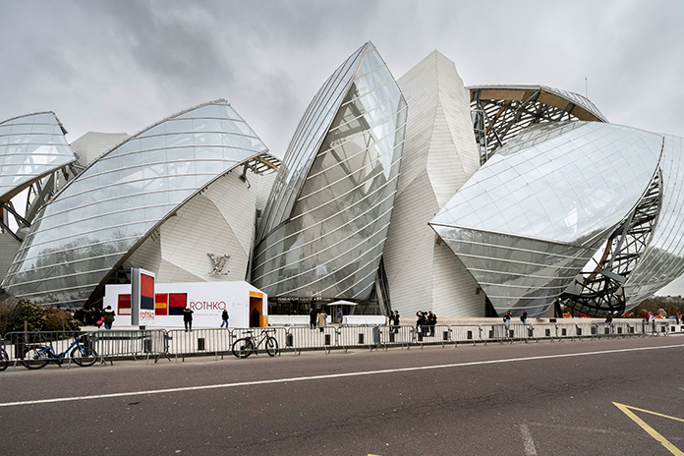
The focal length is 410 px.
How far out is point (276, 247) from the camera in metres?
31.9

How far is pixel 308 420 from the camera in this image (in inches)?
207

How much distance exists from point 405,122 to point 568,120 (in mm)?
24365

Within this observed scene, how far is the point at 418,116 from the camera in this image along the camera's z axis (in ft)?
121

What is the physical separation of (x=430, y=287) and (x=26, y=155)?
35.3 meters

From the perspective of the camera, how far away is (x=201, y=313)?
24.0 metres

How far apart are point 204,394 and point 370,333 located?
45.4 feet

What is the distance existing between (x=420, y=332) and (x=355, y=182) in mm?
14423

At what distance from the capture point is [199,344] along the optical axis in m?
14.0

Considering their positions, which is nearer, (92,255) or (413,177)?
(92,255)

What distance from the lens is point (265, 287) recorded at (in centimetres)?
3254

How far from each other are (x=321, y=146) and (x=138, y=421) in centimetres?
2501

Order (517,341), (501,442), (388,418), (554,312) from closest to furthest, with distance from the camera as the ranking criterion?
1. (501,442)
2. (388,418)
3. (517,341)
4. (554,312)

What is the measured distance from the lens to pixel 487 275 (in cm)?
2996

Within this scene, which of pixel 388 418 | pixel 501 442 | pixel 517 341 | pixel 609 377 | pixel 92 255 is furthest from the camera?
pixel 92 255

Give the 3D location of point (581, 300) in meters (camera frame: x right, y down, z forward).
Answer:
(26.23, 7.91, 44.76)

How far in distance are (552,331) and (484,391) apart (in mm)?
25434

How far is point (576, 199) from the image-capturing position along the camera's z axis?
3176 cm

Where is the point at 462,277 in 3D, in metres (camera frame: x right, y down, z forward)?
(9.42, 3.88, 32.02)

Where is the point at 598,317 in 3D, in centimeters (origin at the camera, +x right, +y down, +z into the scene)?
(2934, 1026, 4660)

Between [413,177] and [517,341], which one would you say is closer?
[517,341]

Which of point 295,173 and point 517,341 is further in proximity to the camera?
point 295,173

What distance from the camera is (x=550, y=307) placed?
4022 centimetres
